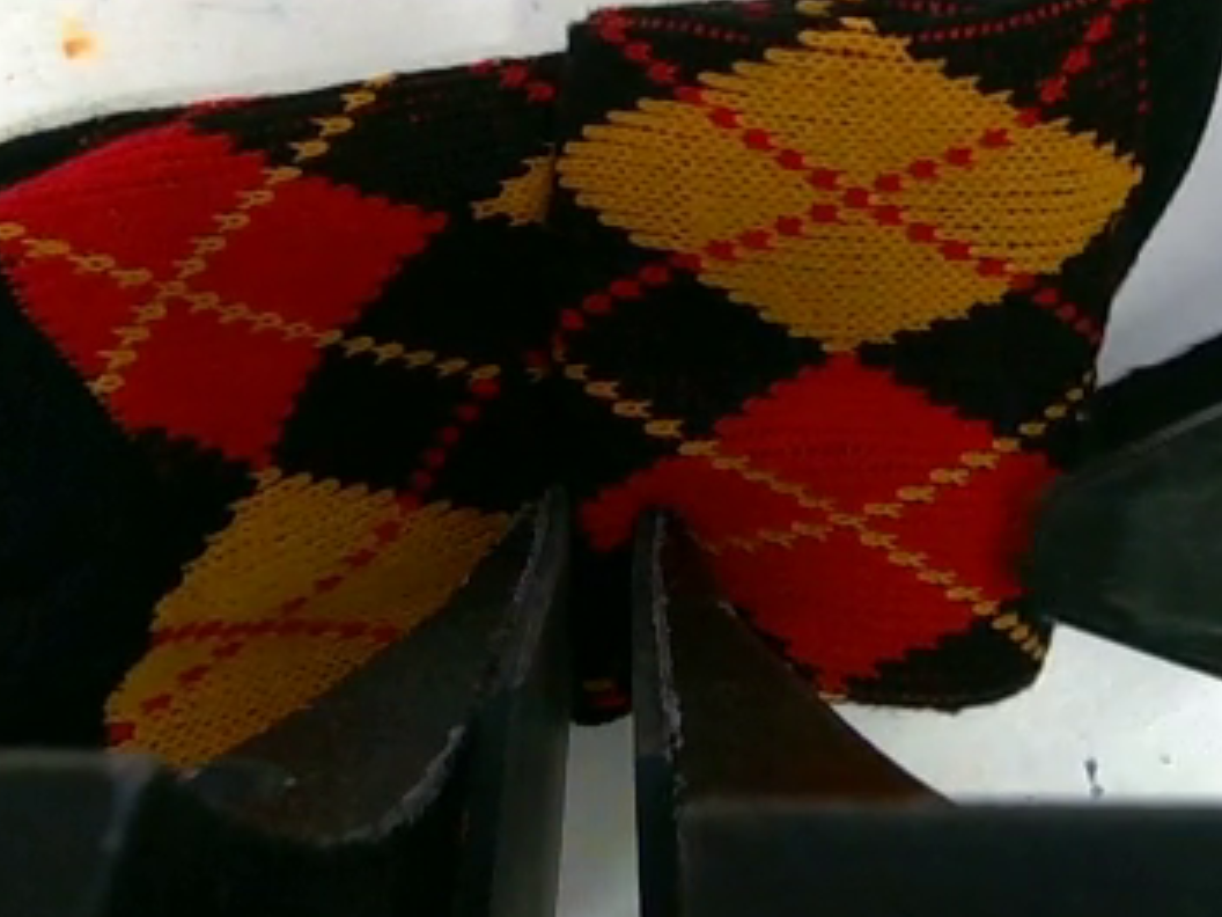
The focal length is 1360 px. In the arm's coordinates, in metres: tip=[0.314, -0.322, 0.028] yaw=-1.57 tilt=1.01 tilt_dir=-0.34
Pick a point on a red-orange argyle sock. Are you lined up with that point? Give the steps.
Red-orange argyle sock: at (855, 206)
Spot straight below the gripper: (607, 535)
Gap right in the image ≈ 0.012 m
Gap up in the image ≈ 0.033 m
Image right, in the arm's axes = (cos(yaw), sin(yaw)) = (cos(-1.57), sin(-1.57)) = (0.001, -1.000)
Image up, in the arm's axes = (-sin(yaw), cos(yaw)) = (1.000, 0.001)
Move = gap right × image right + gap up × image up = 0.012 × (0.001, -1.000) + 0.033 × (1.000, 0.001) = (0.033, -0.012) m
New position = tip + move = (0.314, -0.322) + (0.033, -0.012) = (0.347, -0.334) m
Distance to move = √(0.033² + (-0.012)²) = 0.035 m
Lined up (within 0.02 m)? 0.035 ≥ 0.02, so no
